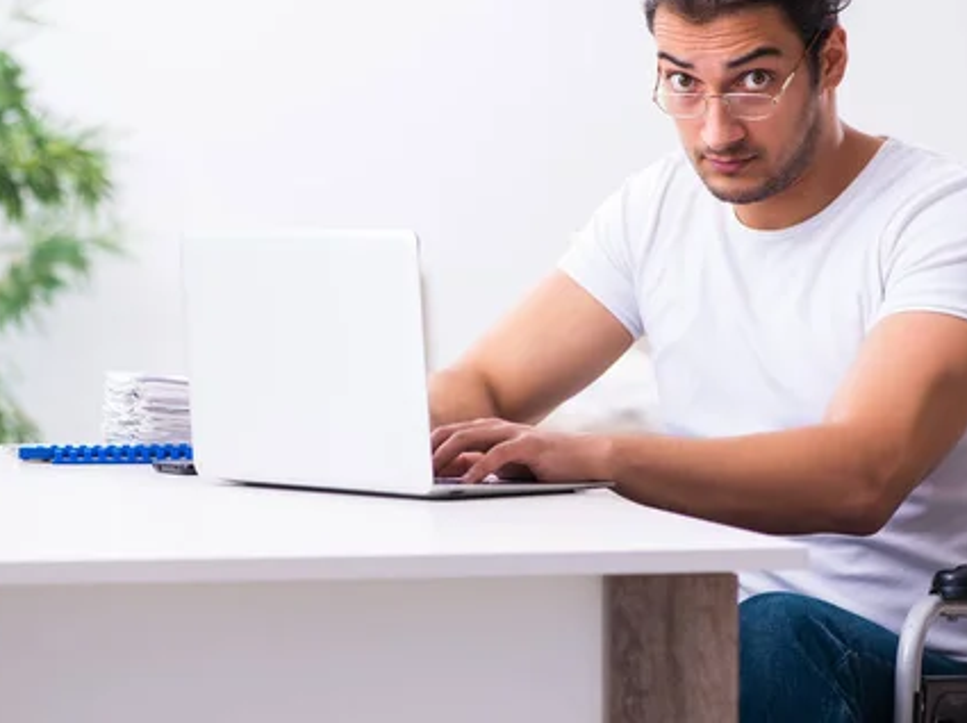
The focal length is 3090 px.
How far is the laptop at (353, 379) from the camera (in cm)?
217.9
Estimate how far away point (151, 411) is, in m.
2.65
